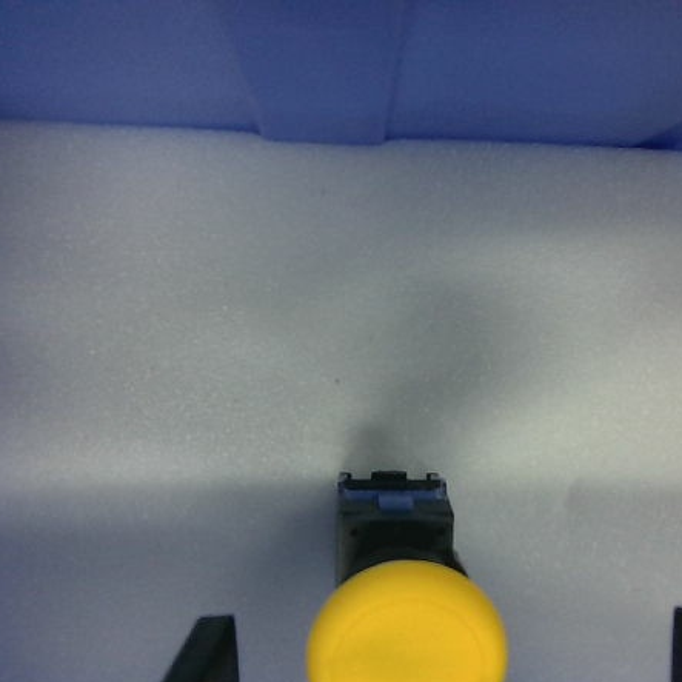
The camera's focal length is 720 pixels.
Horizontal and vertical move so the jaws point at the yellow cap? No need to be exact. Left 1 centimetre; down 0 centimetres.
